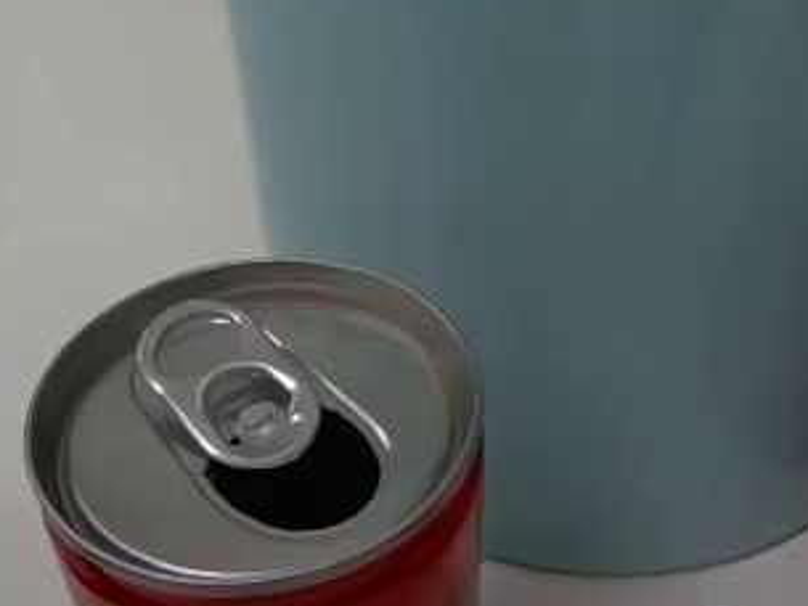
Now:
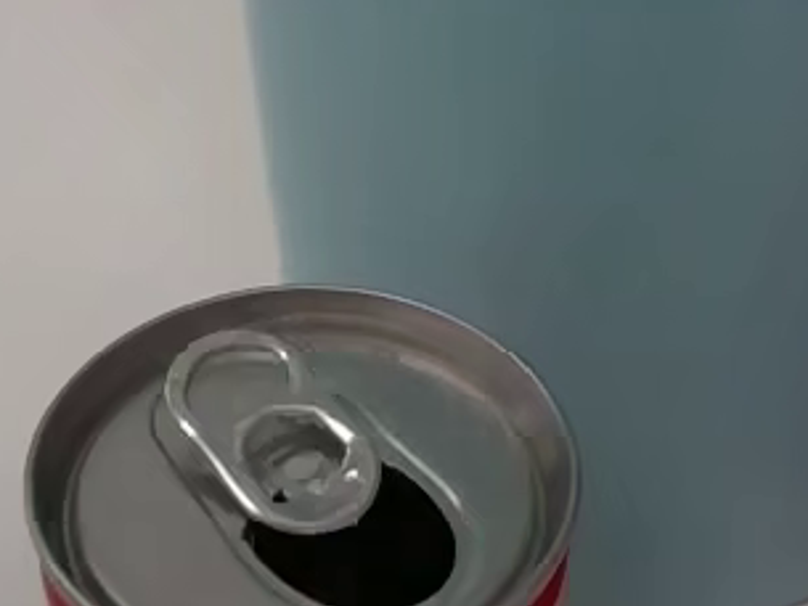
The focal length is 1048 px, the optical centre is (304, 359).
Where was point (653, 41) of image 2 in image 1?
[567, 29]
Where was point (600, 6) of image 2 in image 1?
[521, 1]
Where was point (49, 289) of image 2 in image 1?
[62, 288]
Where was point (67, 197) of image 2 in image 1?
[79, 206]
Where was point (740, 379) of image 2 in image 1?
[670, 334]
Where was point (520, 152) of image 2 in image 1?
[464, 131]
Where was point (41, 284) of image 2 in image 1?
[54, 284]
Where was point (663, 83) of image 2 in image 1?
[579, 66]
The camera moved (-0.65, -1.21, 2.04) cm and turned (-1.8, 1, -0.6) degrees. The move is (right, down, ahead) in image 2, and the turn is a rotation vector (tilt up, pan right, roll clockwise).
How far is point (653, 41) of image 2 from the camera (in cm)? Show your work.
Same point in image 1: (567, 29)
Lens distortion: small
Without the rotation = (567, 29) rotated by (1.8, -1, 0.6) degrees = (554, -3)
Shift in x = 554 - 653 = -99 px
Pixels from centre = 554 - 304 = 250 px
Depth = (focal length × move right - pixels from centre × move ahead) / shift = (1048 × (-0.65) - 250 × 2.04) / (-99) = (-681.2 - 510) / (-99) = -1191.2 / (-99) = 12.0 cm
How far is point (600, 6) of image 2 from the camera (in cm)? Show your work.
Same point in image 1: (521, 1)
Lens distortion: small
Without the rotation = (521, 1) rotated by (1.8, -1, 0.6) degrees = (508, -33)
Shift in x = 508 - 600 = -92 px
Pixels from centre = 508 - 304 = 204 px
Depth = (focal length × move right - pixels from centre × move ahead) / shift = (1048 × (-0.65) - 204 × 2.04) / (-92) = (-681.2 - 416.16) / (-92) = -1097.36 / (-92) = 11.9 cm
